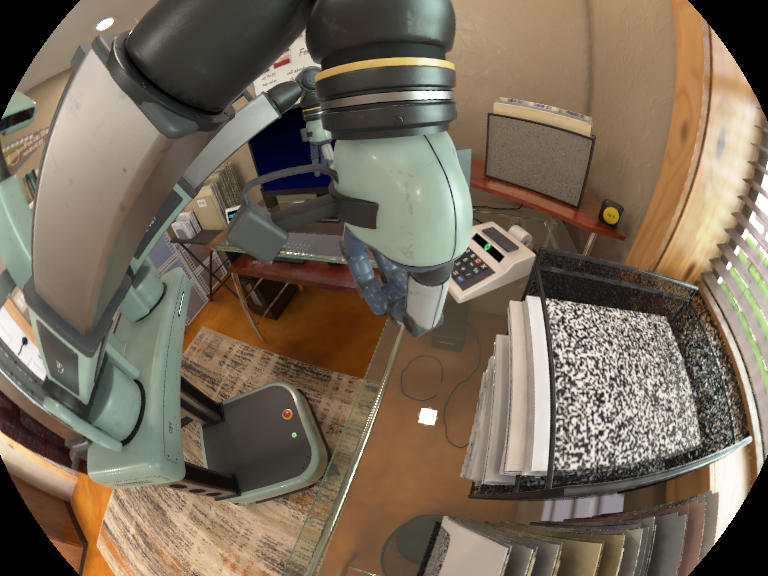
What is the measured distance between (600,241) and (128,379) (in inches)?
50.87

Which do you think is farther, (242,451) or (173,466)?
(242,451)

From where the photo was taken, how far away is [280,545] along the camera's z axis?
0.63 m

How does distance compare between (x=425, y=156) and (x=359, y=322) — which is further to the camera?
(x=359, y=322)

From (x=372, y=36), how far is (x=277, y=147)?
1.07 metres

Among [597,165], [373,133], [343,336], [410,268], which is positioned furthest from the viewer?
[343,336]

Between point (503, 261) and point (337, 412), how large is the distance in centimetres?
102.6

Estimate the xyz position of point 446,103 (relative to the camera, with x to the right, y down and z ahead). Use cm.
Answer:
(2.3, -6.8, 7.4)

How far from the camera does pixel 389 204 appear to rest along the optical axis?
0.09 m

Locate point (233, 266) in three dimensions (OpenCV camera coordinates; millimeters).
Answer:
(-697, -100, 1024)

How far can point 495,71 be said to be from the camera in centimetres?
62.9

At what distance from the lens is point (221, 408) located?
0.89 meters

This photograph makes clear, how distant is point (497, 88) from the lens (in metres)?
0.68

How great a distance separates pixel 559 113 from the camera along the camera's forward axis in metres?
0.45

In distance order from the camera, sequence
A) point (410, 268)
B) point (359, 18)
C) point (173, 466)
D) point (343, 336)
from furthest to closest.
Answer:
point (343, 336) → point (173, 466) → point (410, 268) → point (359, 18)

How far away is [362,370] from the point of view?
1312 mm

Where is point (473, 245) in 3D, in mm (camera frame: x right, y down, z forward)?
(259, -123, 692)

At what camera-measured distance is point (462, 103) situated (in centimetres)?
76.8

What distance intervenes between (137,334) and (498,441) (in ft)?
2.45

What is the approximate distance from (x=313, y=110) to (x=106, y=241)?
513 mm

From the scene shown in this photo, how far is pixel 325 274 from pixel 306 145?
51.9cm

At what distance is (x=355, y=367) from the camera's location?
1329 millimetres
